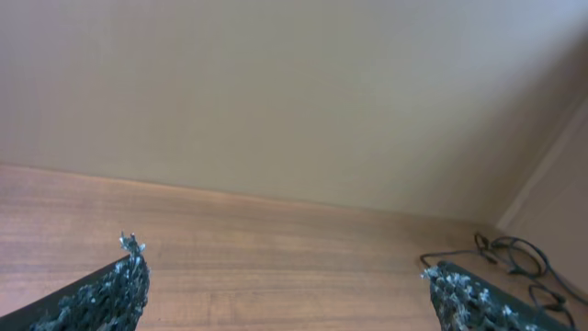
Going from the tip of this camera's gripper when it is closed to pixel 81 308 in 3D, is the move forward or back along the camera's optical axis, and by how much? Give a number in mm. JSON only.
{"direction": "back", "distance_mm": 29}

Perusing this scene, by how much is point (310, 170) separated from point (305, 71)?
0.231m

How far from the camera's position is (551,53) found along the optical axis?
74.2cm

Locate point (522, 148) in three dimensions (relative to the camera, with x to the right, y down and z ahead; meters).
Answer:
(0.666, -0.053, 0.862)

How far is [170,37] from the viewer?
1.682 feet

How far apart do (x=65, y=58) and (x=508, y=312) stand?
2.087ft

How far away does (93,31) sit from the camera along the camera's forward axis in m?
0.480

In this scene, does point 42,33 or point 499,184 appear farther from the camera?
point 499,184

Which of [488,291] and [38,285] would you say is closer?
[488,291]

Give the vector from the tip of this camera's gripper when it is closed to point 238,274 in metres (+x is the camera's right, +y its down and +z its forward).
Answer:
(-0.088, 0.138, 0.377)

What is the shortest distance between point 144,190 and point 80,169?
0.417ft

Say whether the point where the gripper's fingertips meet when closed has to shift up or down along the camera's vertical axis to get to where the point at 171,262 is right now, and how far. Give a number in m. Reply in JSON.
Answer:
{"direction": "down", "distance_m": 0.113}

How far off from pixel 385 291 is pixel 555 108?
74.0 centimetres

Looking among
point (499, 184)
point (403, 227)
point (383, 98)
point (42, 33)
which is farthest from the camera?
point (499, 184)

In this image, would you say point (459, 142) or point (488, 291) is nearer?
point (488, 291)

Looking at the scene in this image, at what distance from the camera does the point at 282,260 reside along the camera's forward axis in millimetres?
532

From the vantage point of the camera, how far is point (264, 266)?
506 mm

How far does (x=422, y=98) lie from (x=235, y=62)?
17.33 inches

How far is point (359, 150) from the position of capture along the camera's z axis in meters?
0.724

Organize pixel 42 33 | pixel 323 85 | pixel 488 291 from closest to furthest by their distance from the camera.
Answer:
pixel 488 291
pixel 42 33
pixel 323 85

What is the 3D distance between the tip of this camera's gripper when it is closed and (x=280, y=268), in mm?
442

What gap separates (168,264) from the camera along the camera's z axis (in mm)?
447

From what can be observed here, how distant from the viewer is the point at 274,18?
543mm

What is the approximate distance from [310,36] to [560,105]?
2.486ft

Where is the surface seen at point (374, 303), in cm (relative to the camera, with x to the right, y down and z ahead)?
(13.6, 23.4, 50.6)

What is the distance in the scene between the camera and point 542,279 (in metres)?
0.760

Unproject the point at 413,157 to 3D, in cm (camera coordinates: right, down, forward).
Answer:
(31.2, -2.3, 77.8)
